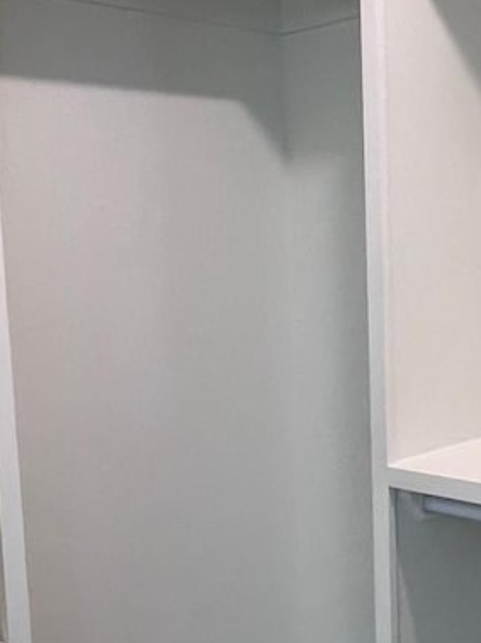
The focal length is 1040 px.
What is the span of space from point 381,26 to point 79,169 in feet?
2.39

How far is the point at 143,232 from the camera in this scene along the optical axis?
2.35 metres

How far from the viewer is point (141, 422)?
236cm

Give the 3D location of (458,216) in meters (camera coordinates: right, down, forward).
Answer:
(0.43, -0.20, 2.02)

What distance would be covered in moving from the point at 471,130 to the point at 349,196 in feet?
1.65

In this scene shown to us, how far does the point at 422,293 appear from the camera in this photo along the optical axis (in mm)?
1943

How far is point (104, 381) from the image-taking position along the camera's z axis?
7.53 ft

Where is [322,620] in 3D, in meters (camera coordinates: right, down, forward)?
(0.21, 0.79, 2.67)

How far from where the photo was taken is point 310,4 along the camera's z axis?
2519 millimetres

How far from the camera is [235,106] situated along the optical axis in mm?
2510

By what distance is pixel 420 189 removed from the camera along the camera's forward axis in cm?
193

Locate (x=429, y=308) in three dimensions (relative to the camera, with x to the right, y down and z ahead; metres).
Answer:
(0.36, -0.02, 1.96)

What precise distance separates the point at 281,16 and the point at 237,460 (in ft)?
3.59

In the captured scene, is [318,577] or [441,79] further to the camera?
[318,577]

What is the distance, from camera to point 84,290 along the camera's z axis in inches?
88.8

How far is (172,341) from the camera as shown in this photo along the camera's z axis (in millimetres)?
2412

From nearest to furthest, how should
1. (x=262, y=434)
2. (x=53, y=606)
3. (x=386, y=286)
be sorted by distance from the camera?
(x=386, y=286) → (x=53, y=606) → (x=262, y=434)

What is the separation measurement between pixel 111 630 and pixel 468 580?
810 mm

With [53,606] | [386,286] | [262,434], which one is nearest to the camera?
[386,286]

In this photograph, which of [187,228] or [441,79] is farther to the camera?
[187,228]

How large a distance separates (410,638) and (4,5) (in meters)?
1.47

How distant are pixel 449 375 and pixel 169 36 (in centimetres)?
100
